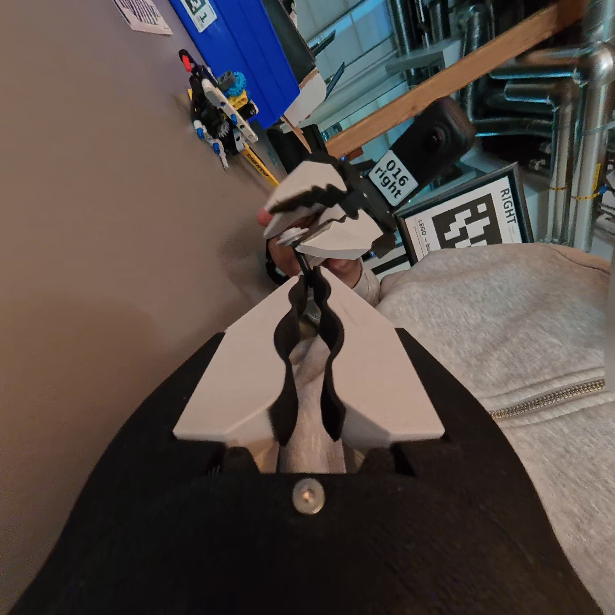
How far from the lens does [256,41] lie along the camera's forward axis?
37.0cm

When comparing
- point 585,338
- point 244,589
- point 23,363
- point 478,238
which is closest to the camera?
point 244,589

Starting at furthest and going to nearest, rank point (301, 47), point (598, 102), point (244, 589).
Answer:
point (598, 102) > point (301, 47) > point (244, 589)

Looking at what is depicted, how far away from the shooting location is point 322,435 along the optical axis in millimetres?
176

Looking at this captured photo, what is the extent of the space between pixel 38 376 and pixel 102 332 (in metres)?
0.03

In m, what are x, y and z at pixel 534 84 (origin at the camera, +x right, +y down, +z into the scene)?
(1.891, -1.850, 2.247)

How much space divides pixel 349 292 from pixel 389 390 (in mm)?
50

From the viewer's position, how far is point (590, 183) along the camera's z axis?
6.945ft

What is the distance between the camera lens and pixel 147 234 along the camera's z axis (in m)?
0.16

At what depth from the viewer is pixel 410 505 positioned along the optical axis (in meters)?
0.05

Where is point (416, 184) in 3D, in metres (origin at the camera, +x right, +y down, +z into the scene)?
(0.094, -0.106, 0.234)

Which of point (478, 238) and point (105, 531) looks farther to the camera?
point (478, 238)

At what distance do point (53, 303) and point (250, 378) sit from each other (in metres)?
0.08

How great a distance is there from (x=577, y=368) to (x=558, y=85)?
3032 millimetres

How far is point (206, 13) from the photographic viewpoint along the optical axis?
35.6 cm

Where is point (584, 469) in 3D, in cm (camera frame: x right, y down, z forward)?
(15.6, 9.1, 15.1)

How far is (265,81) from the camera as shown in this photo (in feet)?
1.31

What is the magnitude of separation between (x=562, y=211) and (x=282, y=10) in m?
3.19

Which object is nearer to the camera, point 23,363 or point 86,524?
point 86,524

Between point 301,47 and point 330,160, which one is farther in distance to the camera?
point 301,47

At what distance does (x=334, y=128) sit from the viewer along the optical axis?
4.99 metres

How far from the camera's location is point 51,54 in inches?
5.78

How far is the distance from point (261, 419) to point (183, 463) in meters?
0.02
